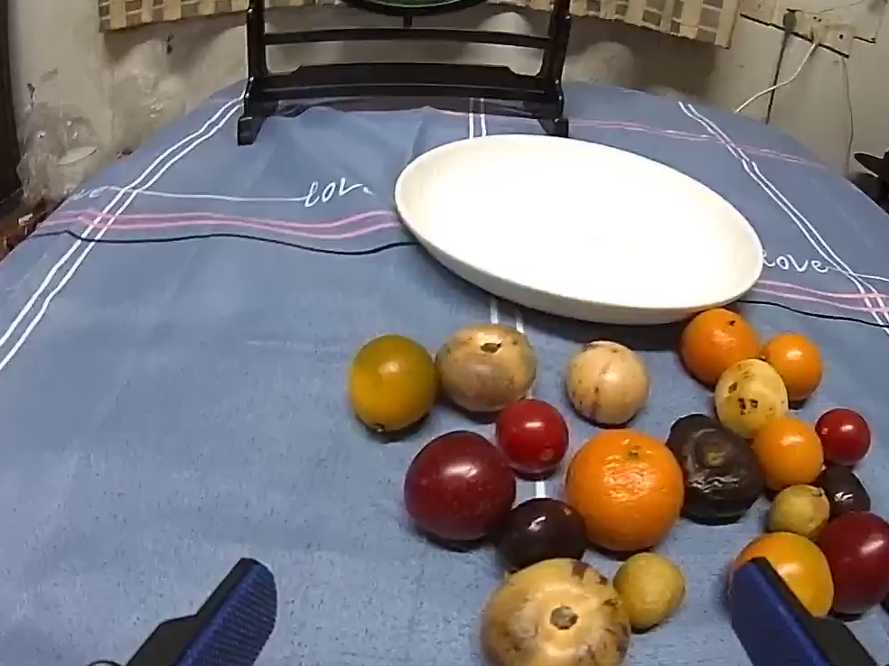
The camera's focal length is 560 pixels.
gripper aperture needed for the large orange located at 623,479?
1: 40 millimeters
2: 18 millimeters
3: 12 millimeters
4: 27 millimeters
1
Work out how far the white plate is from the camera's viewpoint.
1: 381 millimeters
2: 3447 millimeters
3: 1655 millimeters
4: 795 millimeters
1
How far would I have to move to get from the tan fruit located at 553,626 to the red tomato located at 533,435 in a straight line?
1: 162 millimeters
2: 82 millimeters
2
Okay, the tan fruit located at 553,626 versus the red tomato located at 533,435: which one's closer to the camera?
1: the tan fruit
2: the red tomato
1
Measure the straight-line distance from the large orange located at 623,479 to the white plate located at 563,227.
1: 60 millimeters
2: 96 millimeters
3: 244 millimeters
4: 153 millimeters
3
